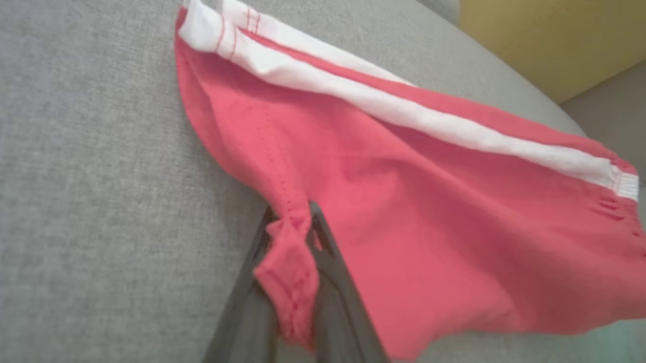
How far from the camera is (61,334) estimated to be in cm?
7.3

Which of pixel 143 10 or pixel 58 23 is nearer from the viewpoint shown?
pixel 58 23

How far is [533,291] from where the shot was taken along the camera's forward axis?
6.28 inches

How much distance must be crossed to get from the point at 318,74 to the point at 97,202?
8.8 centimetres

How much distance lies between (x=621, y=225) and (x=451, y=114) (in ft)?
0.498

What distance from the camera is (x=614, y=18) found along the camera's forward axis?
54.0 centimetres

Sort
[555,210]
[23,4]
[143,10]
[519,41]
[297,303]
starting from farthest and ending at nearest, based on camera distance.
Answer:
[519,41] > [555,210] > [143,10] > [23,4] > [297,303]

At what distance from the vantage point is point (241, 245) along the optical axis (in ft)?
0.358

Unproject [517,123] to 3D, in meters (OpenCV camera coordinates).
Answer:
(0.111, -0.034, 0.190)

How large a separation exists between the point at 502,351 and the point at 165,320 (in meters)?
0.172

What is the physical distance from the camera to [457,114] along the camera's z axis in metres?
0.165

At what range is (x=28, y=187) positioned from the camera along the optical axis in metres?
0.078

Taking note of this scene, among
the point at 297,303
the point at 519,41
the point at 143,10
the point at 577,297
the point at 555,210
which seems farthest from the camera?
the point at 519,41

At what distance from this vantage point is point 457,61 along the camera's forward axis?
300mm

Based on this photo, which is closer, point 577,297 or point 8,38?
point 8,38

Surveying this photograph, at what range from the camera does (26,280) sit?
2.83 inches

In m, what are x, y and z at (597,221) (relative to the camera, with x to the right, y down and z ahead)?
(0.172, 0.025, 0.208)

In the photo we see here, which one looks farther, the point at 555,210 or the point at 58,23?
the point at 555,210

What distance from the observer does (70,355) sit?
0.238 ft

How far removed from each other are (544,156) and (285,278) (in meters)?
0.184

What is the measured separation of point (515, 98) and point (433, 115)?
0.266 m

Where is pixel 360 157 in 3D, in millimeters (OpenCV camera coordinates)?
(15, -9, 129)

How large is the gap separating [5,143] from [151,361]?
0.074 metres
